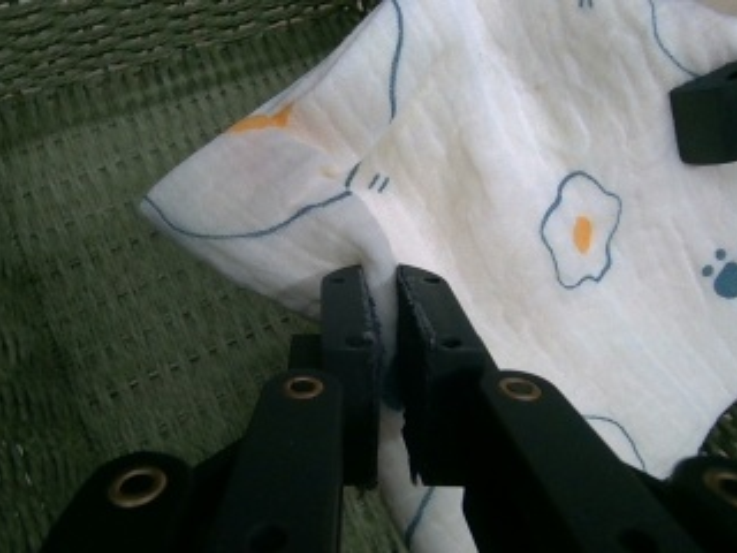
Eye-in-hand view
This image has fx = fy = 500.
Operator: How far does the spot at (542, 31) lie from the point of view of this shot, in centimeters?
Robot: The depth is 12.6 centimeters.
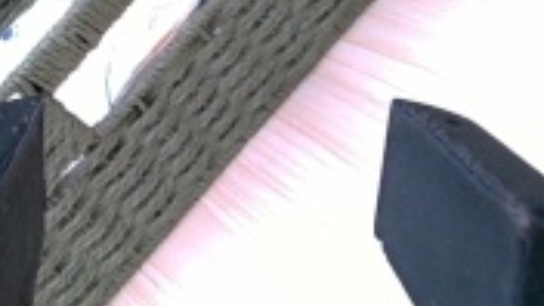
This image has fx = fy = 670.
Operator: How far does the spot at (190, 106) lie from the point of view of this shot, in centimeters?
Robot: The depth is 29.4 centimeters.
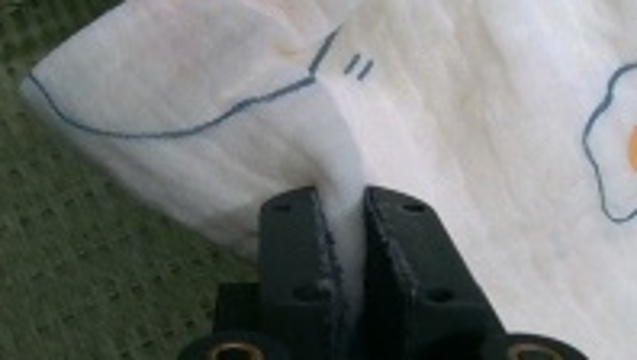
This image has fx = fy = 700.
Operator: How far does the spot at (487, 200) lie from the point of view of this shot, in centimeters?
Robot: The depth is 11.6 centimeters.
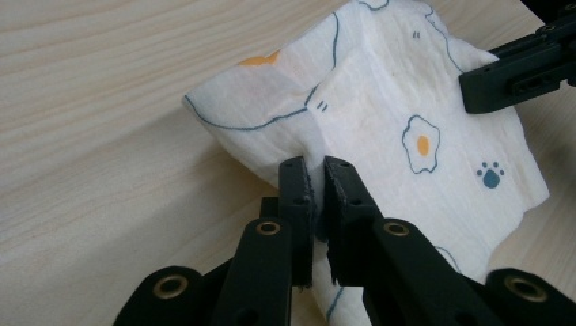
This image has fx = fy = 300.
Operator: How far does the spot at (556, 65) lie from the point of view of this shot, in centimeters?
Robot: The depth is 12.8 centimeters.
